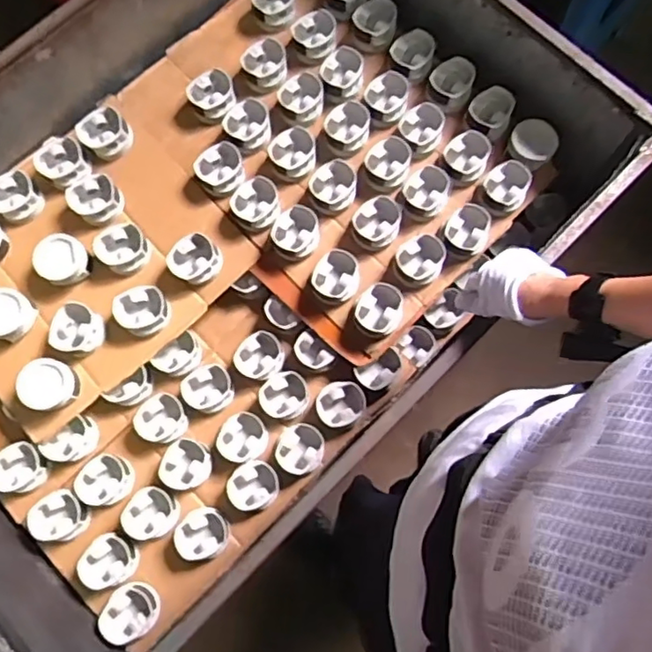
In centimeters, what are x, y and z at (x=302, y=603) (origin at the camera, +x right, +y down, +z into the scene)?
(-5.1, 60.4, 132.7)

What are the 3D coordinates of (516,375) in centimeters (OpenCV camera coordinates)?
(42.6, 11.1, 136.0)

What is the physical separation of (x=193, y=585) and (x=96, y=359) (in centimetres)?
37.6

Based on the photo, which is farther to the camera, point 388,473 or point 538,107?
point 388,473

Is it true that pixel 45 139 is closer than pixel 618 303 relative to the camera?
No

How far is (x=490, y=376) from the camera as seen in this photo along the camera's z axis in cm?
137.6

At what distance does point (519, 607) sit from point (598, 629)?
4.6 cm

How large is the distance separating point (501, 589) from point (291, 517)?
0.463 metres

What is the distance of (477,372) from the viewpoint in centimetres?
137.9

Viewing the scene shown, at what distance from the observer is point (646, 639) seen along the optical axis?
222 millimetres

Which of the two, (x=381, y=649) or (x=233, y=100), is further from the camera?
(x=233, y=100)

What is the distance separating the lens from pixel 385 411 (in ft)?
2.508

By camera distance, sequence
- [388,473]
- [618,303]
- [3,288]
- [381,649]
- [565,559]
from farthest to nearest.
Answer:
[388,473] > [3,288] > [381,649] > [618,303] > [565,559]

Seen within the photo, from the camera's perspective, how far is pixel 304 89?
39.52 inches

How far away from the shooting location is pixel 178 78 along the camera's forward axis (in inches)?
41.74

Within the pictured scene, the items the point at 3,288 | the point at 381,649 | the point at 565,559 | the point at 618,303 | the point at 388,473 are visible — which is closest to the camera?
the point at 565,559

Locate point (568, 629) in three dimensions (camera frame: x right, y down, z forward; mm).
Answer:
(101, 126, 253)

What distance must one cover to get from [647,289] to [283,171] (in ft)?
1.940

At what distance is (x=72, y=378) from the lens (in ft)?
2.992

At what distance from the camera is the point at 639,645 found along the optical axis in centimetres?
22.2

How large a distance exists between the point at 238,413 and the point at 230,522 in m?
0.171

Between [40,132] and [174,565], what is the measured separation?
2.402ft

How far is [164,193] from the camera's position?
1003mm
